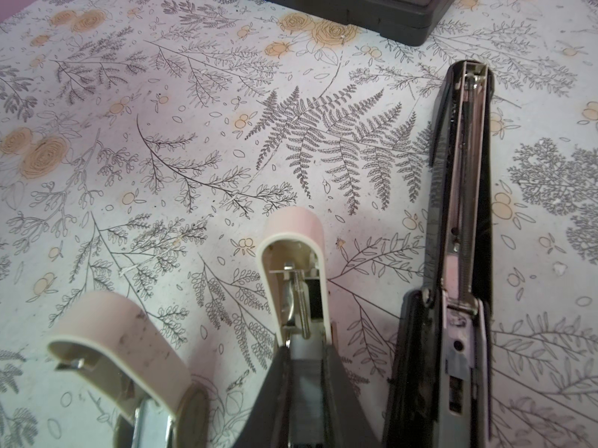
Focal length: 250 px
Question: I'm wondering how far the spot at (x=414, y=165) is from the small white stapler at (x=293, y=286).
Answer: About 115 millimeters

Question: Nearer to camera: the small white stapler at (x=293, y=286), or the spot at (x=430, y=227)?
Answer: The small white stapler at (x=293, y=286)

Question: What's the camera depth reading for the spot at (x=330, y=105)?
Answer: About 189 millimeters

Question: how far away is the spot at (x=330, y=105) from the spot at (x=40, y=193)
Answer: About 227 millimeters

Question: Depth of the spot at (x=414, y=165) from the viewer?
Answer: About 160 millimeters

Question: Give the depth of the spot at (x=242, y=359) relative to the camera.
Answer: About 130 millimeters

Question: What's the distance from my viewpoint to the spot at (x=323, y=79)?
Answer: About 201 millimeters

